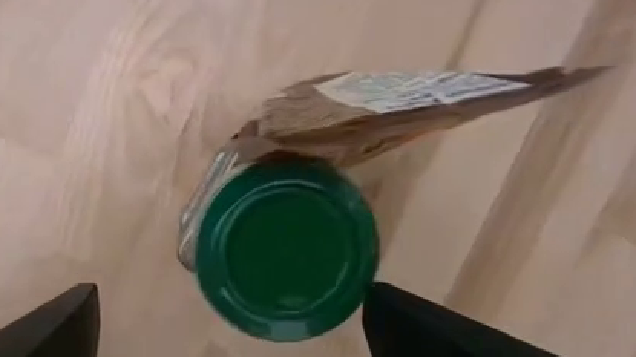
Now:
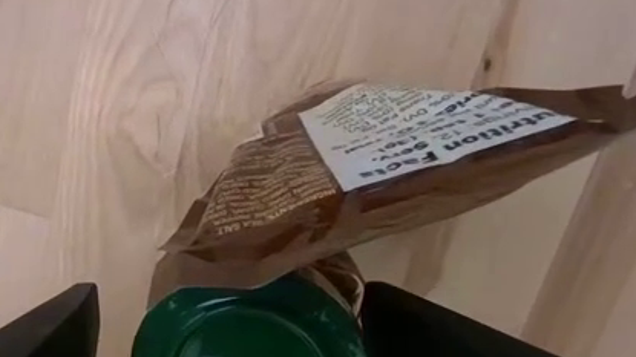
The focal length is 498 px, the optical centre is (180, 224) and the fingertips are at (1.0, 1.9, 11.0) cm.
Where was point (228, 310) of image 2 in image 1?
[276, 192]
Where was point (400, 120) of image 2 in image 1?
[404, 84]
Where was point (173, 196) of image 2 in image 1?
[176, 155]
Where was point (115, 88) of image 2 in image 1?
[140, 50]
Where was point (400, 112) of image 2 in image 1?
[403, 82]
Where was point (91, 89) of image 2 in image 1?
[118, 47]
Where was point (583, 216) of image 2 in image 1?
[497, 216]
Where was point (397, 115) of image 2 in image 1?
[401, 84]
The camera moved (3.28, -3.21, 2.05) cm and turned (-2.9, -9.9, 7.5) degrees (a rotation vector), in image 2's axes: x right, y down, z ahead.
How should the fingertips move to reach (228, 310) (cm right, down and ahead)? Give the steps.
Same point in image 1: (276, 192)
Lens distortion: small
With the camera's turn undone = (276, 192) rotated by (2.9, 9.9, -7.5) degrees = (363, 146)
Parallax in y = 146 − 310 = -164 px
Pixels from centre = 146 − 224 = -78 px
Depth = (focal length × move down − pixels from centre × move ahead) ÷ parallax = (498 × (-3.21) − (-78) × 2.05) ÷ (-164) = (-1598.58 − (-159.9)) ÷ (-164) = -1438.68 ÷ (-164) = 8.8 cm
Right of the camera = (x − centre x) × depth ÷ focal length = (228 − 180) × 8.8 ÷ 498 = 0.8 cm
Down from the camera = (y − centre y) × depth ÷ focal length = (310 − 224) × 8.8 ÷ 498 = 1.5 cm
Offset = (right, down, depth) − fingertips = (0.8, 1.5, 8.8) − (1.0, 1.9, 11.0) = (-0.2, -0.4, -2.2) cm
Is that point where the fingertips would close? maybe
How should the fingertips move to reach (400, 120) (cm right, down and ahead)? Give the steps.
Same point in image 1: (404, 84)
Lens distortion: small
With the camera's turn undone = (404, 84) rotated by (2.9, 9.9, -7.5) degrees = (497, 3)
Parallax in y = 3 − 120 = -117 px
Pixels from centre = 3 − 224 = -221 px
Depth = (focal length × move down − pixels from centre × move ahead) ÷ parallax = (498 × (-3.21) − (-221) × 2.05) ÷ (-117) = (-1598.58 − (-453.05)) ÷ (-117) = -1145.53 ÷ (-117) = 9.8 cm
Right of the camera = (x − centre x) × depth ÷ focal length = (400 − 180) × 9.8 ÷ 498 = 4.3 cm
Down from the camera = (y − centre y) × depth ÷ focal length = (120 − 224) × 9.8 ÷ 498 = -2.0 cm
Offset = (right, down, depth) − fingertips = (4.3, -2.0, 9.8) − (1.0, 1.9, 11.0) = (3.3, -3.9, -1.2) cm
Is that point where the fingertips would close? no
